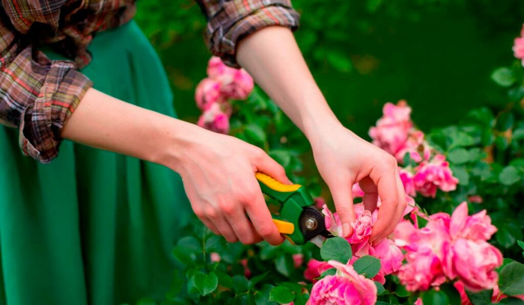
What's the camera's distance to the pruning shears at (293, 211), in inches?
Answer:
42.9
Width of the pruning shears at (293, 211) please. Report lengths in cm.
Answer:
5.9
